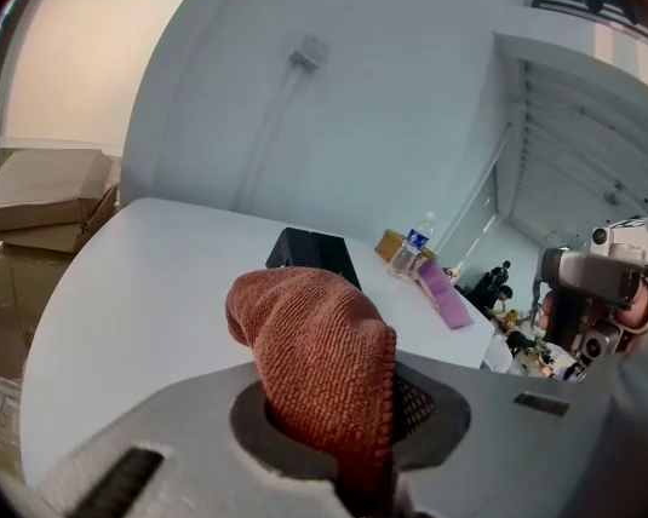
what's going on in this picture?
a gripper is holding a reddish-brown cloth over a white table that has a black box-like object, a plastic bottle and a purple item on it.

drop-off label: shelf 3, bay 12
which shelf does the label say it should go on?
the label says shelf 3.

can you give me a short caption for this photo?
a gripper holding a reddish-brown cloth above a white table.

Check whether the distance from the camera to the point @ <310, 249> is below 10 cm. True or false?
False.

